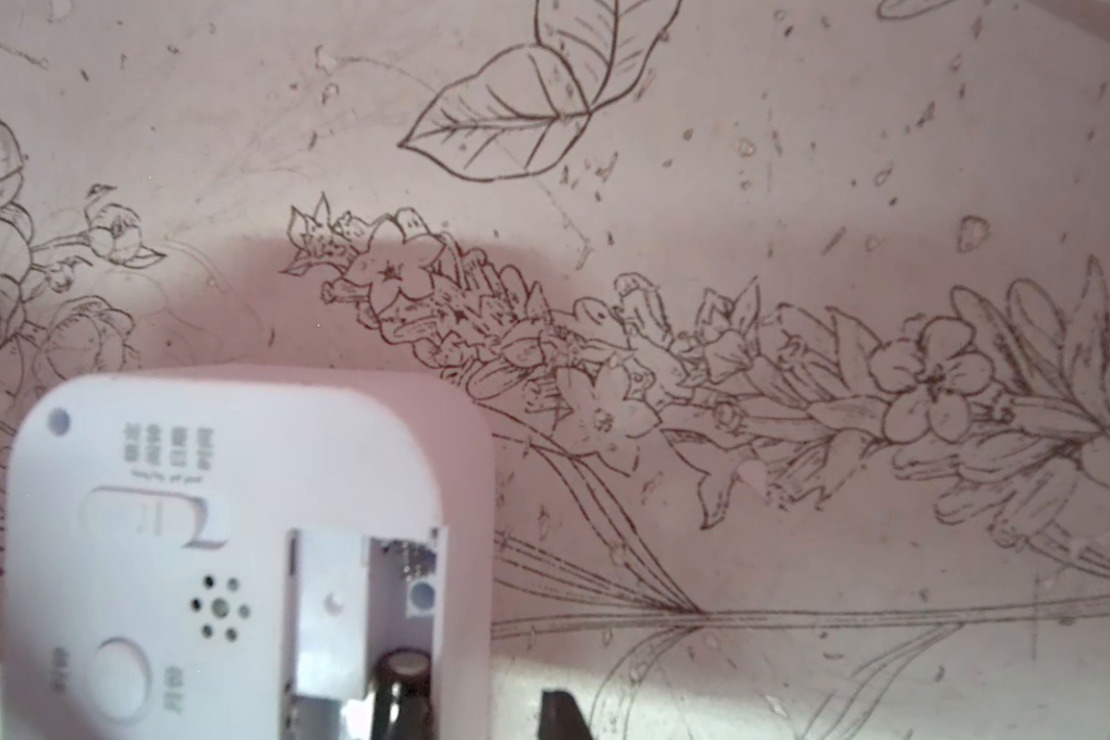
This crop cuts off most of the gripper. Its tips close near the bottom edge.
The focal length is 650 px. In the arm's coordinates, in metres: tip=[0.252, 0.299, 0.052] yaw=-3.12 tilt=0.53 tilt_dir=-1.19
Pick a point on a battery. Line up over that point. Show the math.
Battery: at (407, 663)
Spot straight below the gripper: (531, 629)
Gap right in the picture ≈ -0.013 m
Gap up in the picture ≈ 0.008 m, ignoring height (the point only appears below the landing spot because of the viewpoint)
Picture right, in the arm's axes = (cos(yaw), sin(yaw)) = (cos(-3.12), sin(-3.12)) = (-1.000, -0.022)
Picture up, in the arm's axes = (-sin(yaw), cos(yaw)) = (0.022, -1.000)
Move = gap right * picture right + gap up * picture up = -0.013 * (-1.000, -0.022) + 0.008 * (0.022, -1.000) = (0.013, -0.008) m
Goal = tip + move = (0.252, 0.299) + (0.013, -0.008) = (0.265, 0.291) m
Distance to move = sqrt(0.013^2 + (-0.008)^2) = 0.015 m
Lined up before the move (within 0.02 m)? 0.015 < 0.02, so yes
